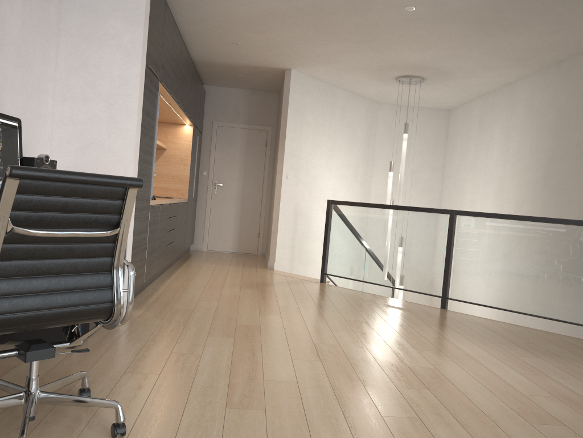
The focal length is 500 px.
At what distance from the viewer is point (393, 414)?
7.78 ft

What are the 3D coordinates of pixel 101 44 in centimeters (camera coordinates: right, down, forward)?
(-138, -126, 367)

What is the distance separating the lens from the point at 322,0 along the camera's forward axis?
436cm

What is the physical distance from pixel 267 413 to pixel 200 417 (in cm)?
30

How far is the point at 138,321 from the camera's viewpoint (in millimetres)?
3624

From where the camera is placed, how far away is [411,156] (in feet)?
28.0

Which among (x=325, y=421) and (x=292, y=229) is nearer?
(x=325, y=421)

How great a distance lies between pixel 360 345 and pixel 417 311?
5.13 ft

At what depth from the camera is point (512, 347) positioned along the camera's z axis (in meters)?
3.81

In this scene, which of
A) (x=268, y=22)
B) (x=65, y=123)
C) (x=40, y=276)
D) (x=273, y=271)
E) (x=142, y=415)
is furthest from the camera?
(x=273, y=271)

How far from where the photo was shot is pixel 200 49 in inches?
243

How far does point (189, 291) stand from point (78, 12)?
2.57 metres

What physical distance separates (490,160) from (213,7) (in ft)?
13.9

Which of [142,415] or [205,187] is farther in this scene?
[205,187]

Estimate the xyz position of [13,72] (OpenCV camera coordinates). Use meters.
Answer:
(-1.67, -0.88, 3.04)

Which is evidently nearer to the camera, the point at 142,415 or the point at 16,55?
the point at 142,415

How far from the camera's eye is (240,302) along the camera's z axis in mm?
4560

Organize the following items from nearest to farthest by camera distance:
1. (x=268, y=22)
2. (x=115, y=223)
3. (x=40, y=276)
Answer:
(x=40, y=276) < (x=115, y=223) < (x=268, y=22)

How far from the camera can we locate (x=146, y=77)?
3.90 m

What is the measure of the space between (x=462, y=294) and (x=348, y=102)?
12.7 ft

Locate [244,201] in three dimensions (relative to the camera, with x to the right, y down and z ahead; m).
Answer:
(-0.78, -0.29, 8.36)

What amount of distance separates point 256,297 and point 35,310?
319 cm

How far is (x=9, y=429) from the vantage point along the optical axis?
1.92 m
